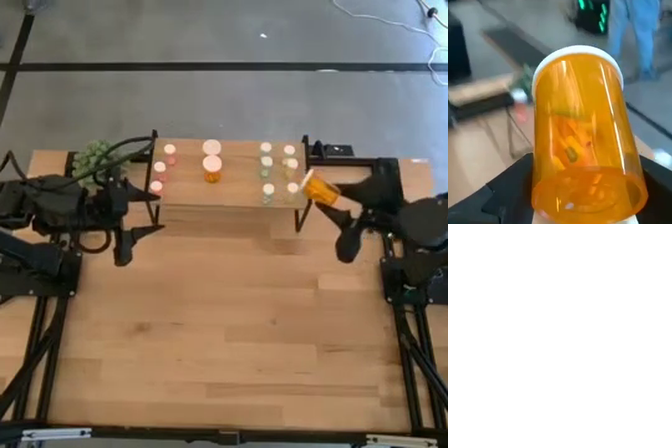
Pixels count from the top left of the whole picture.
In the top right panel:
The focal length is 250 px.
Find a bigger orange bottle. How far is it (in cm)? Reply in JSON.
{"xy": [585, 133], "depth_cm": 8.9}
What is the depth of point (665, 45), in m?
3.604
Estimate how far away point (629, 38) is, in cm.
380.0
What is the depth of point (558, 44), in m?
3.474
